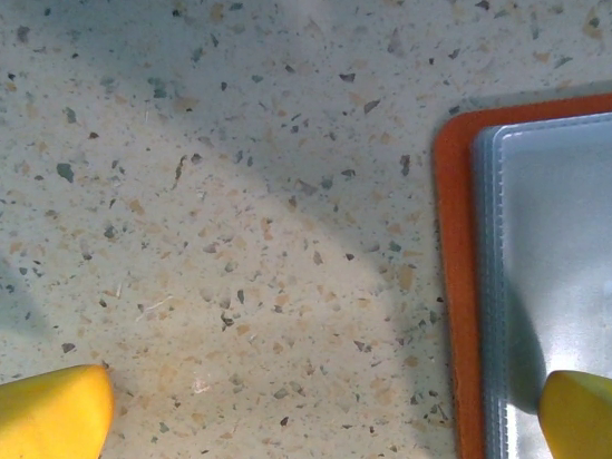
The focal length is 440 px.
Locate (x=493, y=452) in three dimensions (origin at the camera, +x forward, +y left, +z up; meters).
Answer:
(0.100, -0.044, -0.053)

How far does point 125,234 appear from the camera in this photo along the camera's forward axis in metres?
0.10

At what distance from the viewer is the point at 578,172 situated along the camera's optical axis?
0.292ft

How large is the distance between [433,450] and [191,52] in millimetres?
105

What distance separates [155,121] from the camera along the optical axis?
3.65 inches

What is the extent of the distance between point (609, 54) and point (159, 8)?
0.09m

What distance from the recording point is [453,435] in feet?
0.33

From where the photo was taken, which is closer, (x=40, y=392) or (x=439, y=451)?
(x=40, y=392)

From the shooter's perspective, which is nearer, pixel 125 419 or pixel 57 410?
pixel 57 410

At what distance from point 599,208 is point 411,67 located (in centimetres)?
5.0

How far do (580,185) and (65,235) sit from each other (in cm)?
11.2

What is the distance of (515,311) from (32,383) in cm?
9.9

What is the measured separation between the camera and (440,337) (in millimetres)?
98

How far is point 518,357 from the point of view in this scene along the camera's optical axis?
0.312 feet

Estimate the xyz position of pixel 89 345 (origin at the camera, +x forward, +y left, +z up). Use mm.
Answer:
(100, 50, -27)

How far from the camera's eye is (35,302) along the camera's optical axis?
99 mm

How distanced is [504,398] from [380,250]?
0.04 metres

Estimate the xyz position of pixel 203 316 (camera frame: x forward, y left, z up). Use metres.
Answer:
(0.099, 0.023, -0.020)

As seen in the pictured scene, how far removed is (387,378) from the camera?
3.91 inches

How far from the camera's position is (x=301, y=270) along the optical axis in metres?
0.10

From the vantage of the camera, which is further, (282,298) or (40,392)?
(282,298)
